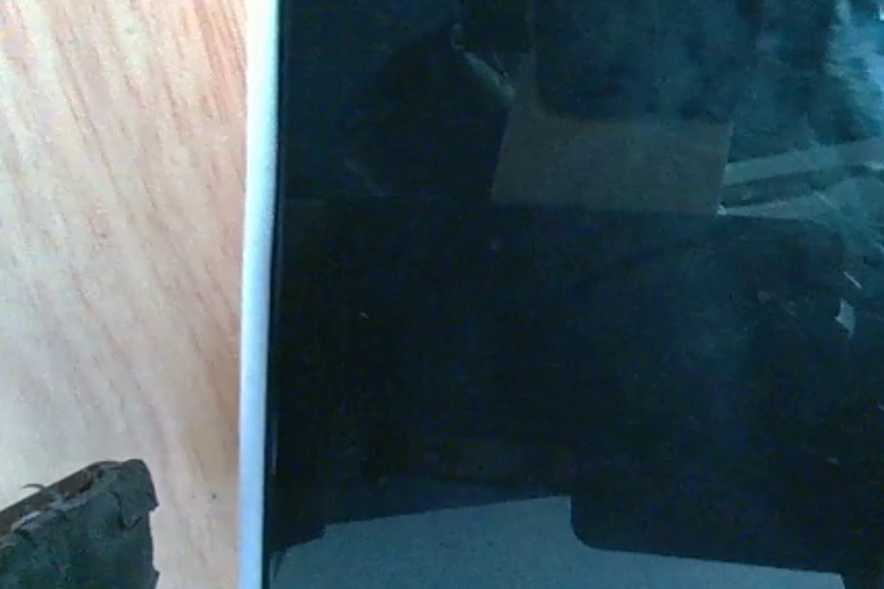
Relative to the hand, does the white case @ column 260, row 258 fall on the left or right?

left

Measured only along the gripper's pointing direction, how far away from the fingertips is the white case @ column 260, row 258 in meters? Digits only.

0.009

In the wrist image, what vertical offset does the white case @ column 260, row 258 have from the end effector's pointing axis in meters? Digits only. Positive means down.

-0.029

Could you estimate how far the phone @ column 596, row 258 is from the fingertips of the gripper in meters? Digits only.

0.033

